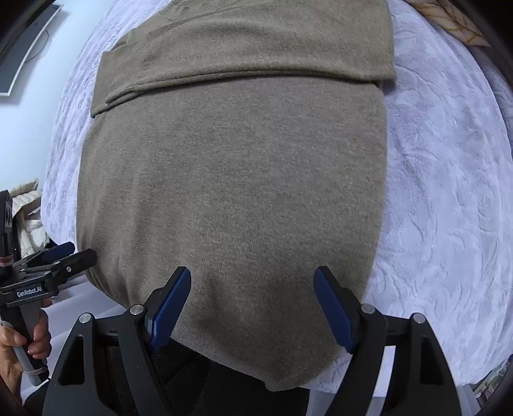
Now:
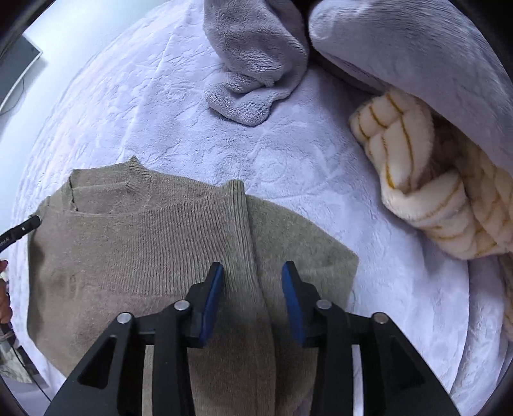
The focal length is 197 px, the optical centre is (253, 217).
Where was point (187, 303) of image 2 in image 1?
on the gripper
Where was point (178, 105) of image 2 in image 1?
out of view
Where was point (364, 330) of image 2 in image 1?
on the gripper
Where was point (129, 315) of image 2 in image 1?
on the gripper
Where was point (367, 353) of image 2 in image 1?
on the gripper
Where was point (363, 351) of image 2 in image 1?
on the gripper
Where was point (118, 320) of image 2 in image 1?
on the gripper
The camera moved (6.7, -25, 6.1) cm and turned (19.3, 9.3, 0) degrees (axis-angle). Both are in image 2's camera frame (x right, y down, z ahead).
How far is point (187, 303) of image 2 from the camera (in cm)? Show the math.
Match in image 1: it moves with the camera, so can't triangulate
Depth by eye ≈ 7.1 cm
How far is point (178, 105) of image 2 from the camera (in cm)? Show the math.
Match in image 1: out of view, so can't triangulate
Depth by eye ≈ 16.7 cm
